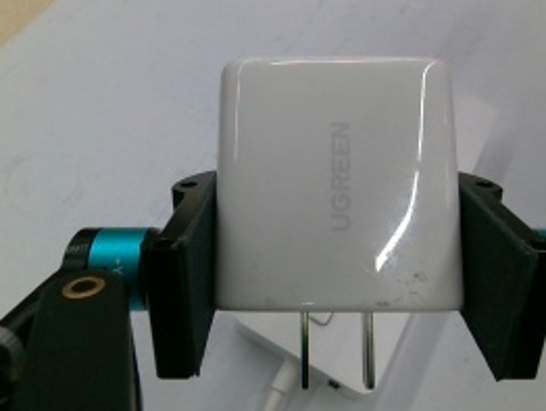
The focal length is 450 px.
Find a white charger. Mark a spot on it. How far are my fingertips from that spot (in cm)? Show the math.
Where the fingertips would meet: at (332, 208), depth ≈ 11.2 cm
White charger: at (338, 220), depth ≈ 9.1 cm
Forward = object depth − fingertip depth = 9.1 − 11.2 = -2.1 cm
Right of the fingertips ≈ -0.1 cm
Down from the fingertips ≈ 0.2 cm
Distance = √(forward² + right² + down²) = √((-2.1)² + (-0.1)² + 0.2²) = 2.1 cm
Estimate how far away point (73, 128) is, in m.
0.331
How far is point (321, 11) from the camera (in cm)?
39.3
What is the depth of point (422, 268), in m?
0.088
